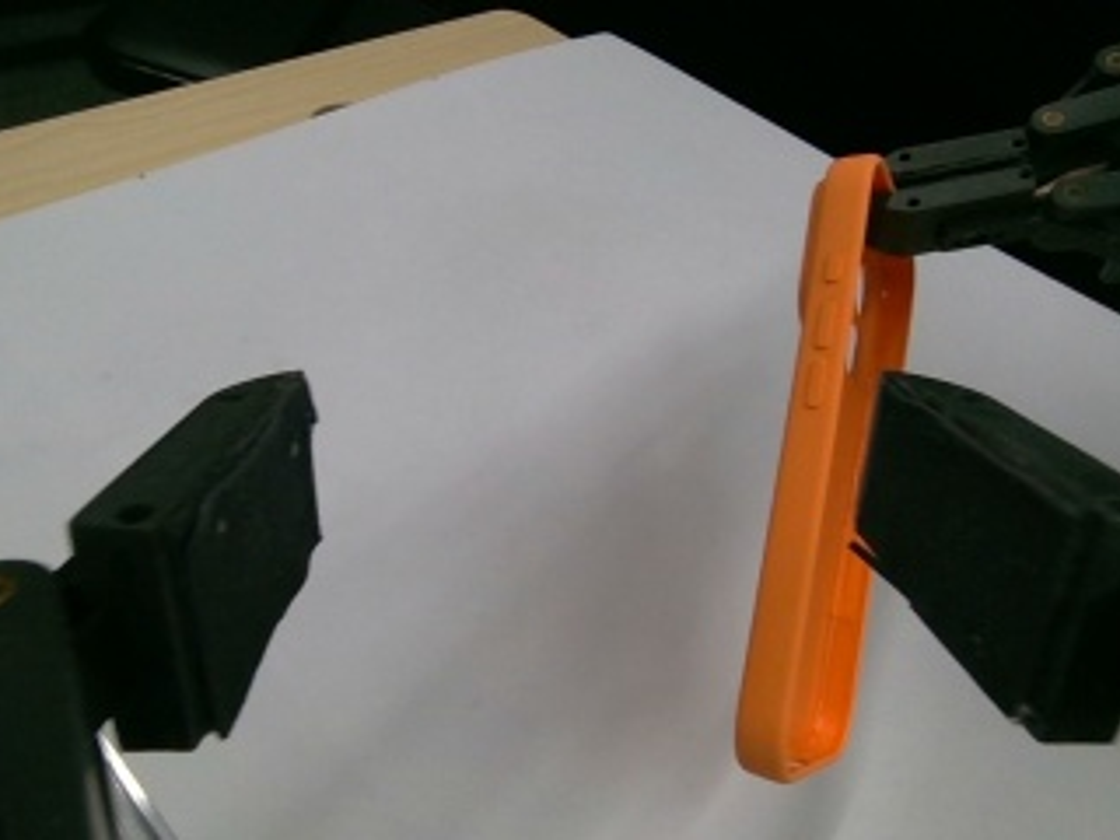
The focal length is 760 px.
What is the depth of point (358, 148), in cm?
42.6
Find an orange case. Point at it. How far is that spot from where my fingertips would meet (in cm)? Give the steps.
Where the fingertips would meet: at (606, 471), depth ≈ 11.4 cm
Orange case: at (796, 694), depth ≈ 16.2 cm
Ahead = object depth - fingertip depth = 16.2 - 11.4 = 4.8 cm
Right of the fingertips ≈ 4.5 cm
Down from the fingertips ≈ 5.1 cm
Total distance = √(ahead² + right² + down²) = √(4.8² + 4.5² + 5.1²) = 8.3 cm
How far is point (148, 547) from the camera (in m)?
0.067
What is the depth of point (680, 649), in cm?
26.9
